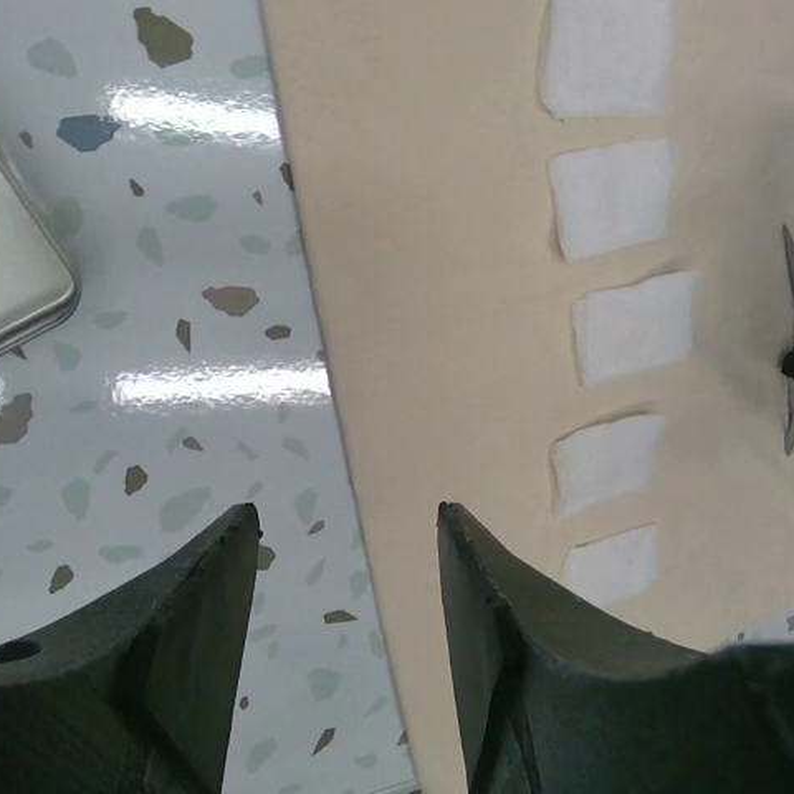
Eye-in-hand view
(1) Right or left: which way to slide the gripper toward the tan cloth at (424, 136)?
Solution: right
